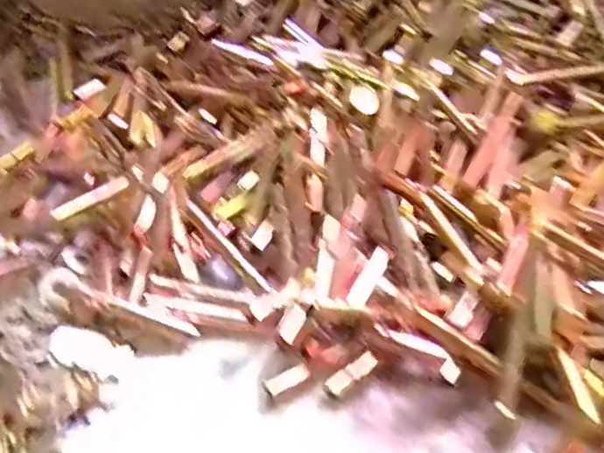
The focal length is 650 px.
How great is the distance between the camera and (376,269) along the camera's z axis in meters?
0.424

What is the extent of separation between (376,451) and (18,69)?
1.670 feet

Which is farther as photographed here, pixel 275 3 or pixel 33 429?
pixel 275 3

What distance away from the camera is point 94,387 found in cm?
37.4

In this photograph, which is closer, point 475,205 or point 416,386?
point 416,386

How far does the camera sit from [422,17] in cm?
58.0

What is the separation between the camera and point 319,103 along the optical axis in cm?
49.3

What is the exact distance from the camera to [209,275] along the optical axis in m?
0.438

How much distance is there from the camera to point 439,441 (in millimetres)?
355

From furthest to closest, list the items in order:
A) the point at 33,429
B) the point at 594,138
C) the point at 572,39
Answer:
1. the point at 572,39
2. the point at 594,138
3. the point at 33,429

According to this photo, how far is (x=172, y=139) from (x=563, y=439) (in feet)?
1.149

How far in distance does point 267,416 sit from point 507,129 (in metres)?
0.274

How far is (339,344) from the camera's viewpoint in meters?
0.391

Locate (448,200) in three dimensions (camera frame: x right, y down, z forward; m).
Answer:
(0.102, -0.018, 0.451)

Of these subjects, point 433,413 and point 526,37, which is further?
point 526,37

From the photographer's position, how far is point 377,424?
0.364 metres

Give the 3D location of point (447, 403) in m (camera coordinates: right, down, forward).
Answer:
(0.083, 0.101, 0.369)

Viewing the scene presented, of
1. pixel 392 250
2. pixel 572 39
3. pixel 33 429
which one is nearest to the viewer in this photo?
pixel 33 429

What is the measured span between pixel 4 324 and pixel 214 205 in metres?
0.161

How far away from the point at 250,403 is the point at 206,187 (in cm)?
17.1

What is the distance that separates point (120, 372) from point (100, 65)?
335 mm

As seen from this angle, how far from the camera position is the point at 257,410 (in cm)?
37.4

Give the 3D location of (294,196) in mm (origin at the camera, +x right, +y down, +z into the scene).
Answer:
(-5, -21, 447)
